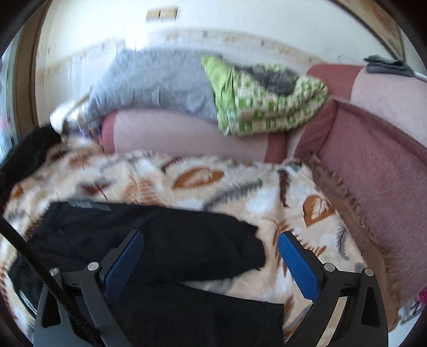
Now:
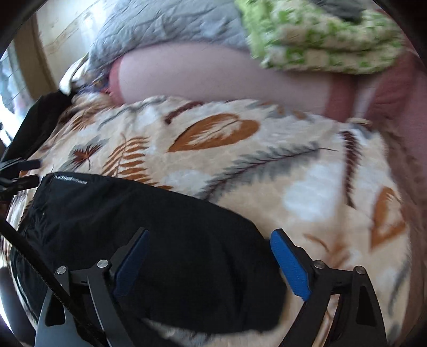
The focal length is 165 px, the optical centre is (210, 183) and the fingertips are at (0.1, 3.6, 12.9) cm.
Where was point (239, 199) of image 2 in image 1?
[222, 210]
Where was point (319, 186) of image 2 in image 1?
[265, 199]
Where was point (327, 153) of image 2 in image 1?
[267, 183]
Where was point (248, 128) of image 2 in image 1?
[217, 176]
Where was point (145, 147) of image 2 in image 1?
[154, 188]
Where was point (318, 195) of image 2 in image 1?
[265, 204]
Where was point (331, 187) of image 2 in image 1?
[272, 199]
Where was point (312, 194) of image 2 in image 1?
[261, 204]
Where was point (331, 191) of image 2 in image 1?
[272, 200]
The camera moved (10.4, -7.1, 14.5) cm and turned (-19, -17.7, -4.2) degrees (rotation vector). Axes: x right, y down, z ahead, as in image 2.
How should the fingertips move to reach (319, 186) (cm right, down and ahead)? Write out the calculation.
Same point in image 1: (265, 199)
Lens distortion: large, but it mostly cancels out here
With the camera's turn undone = (265, 199) rotated by (19, 17.7, 4.2) degrees = (333, 148)
Parallax in y = 148 − 186 = -38 px
Pixels from centre = 148 − 183 = -35 px
Depth = (focal length × move down − pixels from centre × move ahead) / parallax = (165 × (-7.1) − (-35) × 14.5) / (-38) = (-1171.5 − (-507.5)) / (-38) = -664 / (-38) = 17.5 cm
Right of the camera ≈ 13.8 cm
Down from the camera ≈ 0.3 cm
From the fingertips = (right, down, depth) − fingertips = (13.8, 0.3, 17.5) − (0.1, 3.6, 12.9) = (13.7, -3.3, 4.6) cm
Between the fingers? no
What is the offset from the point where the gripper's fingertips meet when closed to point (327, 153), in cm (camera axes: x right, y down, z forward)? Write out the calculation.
Same point in image 1: (267, 183)
Lens distortion: too large to triangulate
Depth ≈ 22.1 cm
Right of the camera ≈ 19.5 cm
Down from the camera ≈ -5.0 cm
From the fingertips = (right, down, depth) − fingertips = (19.5, -5.0, 22.1) − (0.1, 3.6, 12.9) = (19.4, -8.6, 9.2) cm
Between the fingers? no
